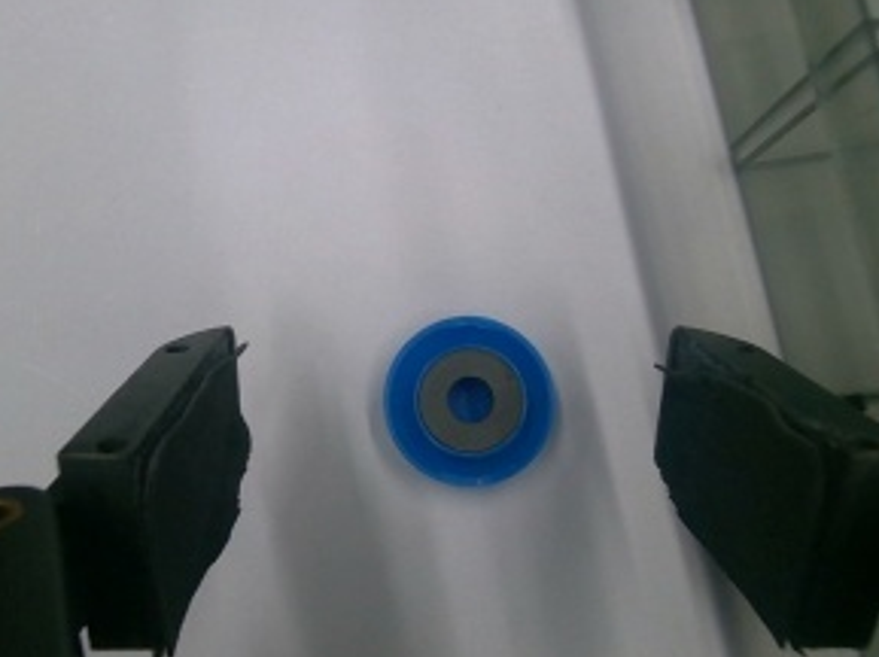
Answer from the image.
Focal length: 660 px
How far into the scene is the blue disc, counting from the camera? 114 mm
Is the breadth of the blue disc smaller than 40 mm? yes
